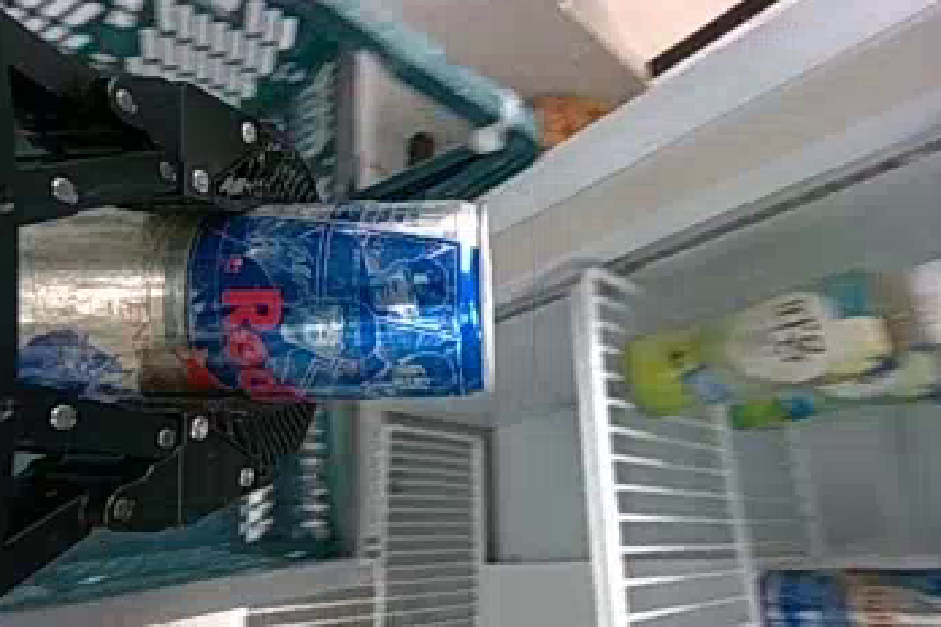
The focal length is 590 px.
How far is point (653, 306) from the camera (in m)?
0.432
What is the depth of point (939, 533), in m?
0.487
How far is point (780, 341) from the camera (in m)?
0.307
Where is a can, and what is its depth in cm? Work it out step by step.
Pixel: (279, 304)
Endpoints: (255, 212), (255, 398)
Size in pixels = 398 − 212 = 186 px
Physical size ≈ 4.6 cm
Depth = focal length × physical size / size in pixels = 590 × 4.6 / 186 = 14.6 cm
